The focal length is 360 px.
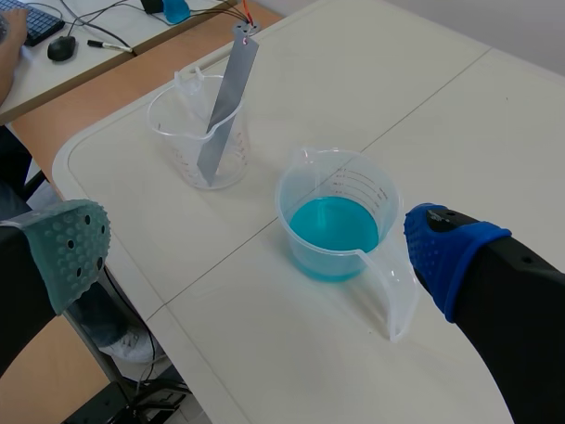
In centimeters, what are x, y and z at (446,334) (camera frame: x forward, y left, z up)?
(29.3, -13.5, -10.0)

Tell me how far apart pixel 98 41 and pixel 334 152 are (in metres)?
0.950

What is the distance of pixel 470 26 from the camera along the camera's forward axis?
24.59 inches

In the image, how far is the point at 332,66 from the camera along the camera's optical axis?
1.625ft

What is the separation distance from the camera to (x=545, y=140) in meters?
0.394

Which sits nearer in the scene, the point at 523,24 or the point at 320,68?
the point at 320,68

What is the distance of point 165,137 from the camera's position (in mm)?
330

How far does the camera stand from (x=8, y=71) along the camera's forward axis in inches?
34.51

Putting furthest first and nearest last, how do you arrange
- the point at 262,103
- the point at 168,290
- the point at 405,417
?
the point at 262,103 → the point at 168,290 → the point at 405,417

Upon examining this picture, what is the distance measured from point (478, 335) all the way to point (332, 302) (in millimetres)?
236

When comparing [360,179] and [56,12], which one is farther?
[56,12]

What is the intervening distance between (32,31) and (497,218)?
3.979ft

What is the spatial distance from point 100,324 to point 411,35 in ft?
3.642

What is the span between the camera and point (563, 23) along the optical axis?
1.706ft

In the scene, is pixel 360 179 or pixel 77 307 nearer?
pixel 360 179

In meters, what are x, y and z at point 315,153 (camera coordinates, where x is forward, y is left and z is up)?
(0.287, -0.027, 0.046)

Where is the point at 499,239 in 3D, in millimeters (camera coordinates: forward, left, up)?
(83, -51, -7)

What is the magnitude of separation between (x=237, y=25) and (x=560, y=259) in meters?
0.913

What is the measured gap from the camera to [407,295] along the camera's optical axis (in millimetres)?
254

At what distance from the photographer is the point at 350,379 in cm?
28.2

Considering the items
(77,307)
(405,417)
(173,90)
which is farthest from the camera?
(77,307)

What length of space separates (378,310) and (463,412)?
0.308 feet

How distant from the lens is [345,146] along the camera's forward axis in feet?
1.358
